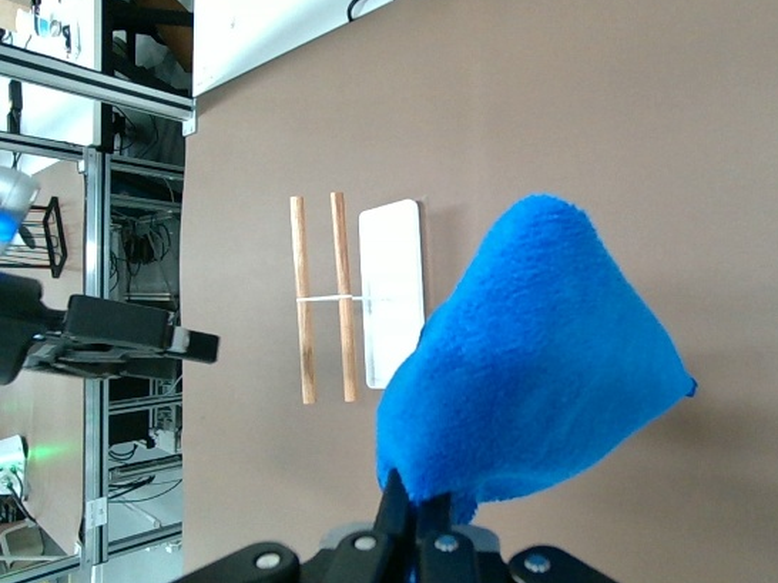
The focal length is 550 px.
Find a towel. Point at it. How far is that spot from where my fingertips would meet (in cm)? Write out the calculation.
Where the fingertips would meet: pixel (423, 503), depth ≈ 16.4 cm
Towel: pixel (546, 361), depth ≈ 13.8 cm
Ahead = object depth - fingertip depth = 13.8 - 16.4 = -2.6 cm
Right of the fingertips ≈ 3.3 cm
Down from the fingertips ≈ -4.5 cm
Straight-line distance = sqrt(ahead^2 + right^2 + down^2) = sqrt((-2.6)^2 + 3.3^2 + (-4.5)^2) = 6.2 cm
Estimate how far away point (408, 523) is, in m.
0.132
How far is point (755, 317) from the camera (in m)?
0.450
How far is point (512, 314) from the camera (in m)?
0.137
